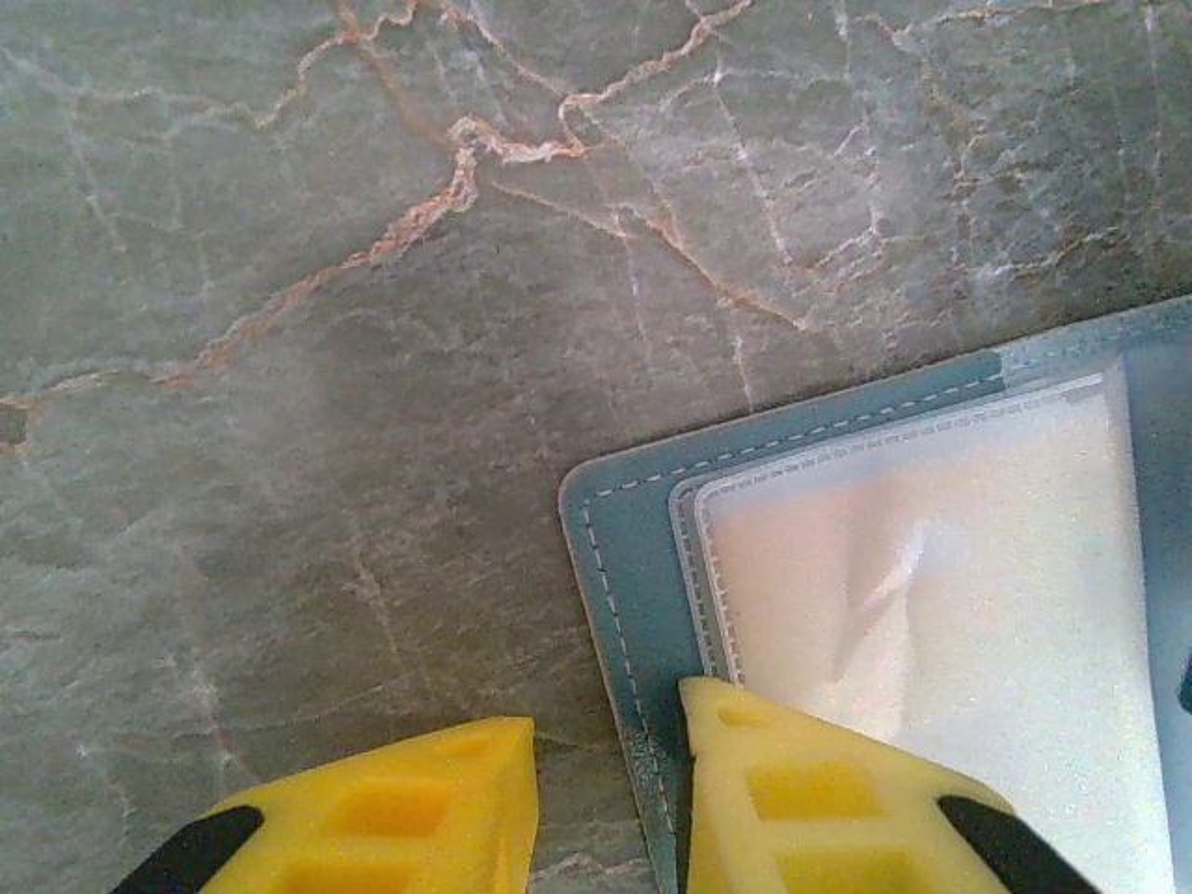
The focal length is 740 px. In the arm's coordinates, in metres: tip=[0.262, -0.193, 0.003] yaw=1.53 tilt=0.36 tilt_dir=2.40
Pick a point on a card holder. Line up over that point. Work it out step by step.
Card holder: at (630, 503)
Spot straight below the gripper: (594, 716)
Gap right in the image ~ 0.005 m
Gap up in the image ~ 0.028 m
Image right, in the arm's axes = (cos(yaw), sin(yaw)) = (cos(1.53), sin(1.53)) = (0.041, 0.999)
Image up, in the arm's axes = (-sin(yaw), cos(yaw)) = (-0.999, 0.041)
Move = gap right * image right + gap up * image up = 0.005 * (0.041, 0.999) + 0.028 * (-0.999, 0.041) = (-0.028, 0.006) m
Target = tip + move = (0.262, -0.193) + (-0.028, 0.006) = (0.234, -0.187) m
Distance to move = sqrt((-0.028)**2 + 0.006**2) = 0.029 m
Lined up to begin with (within 0.02 m)? 0.029 >= 0.02, so no
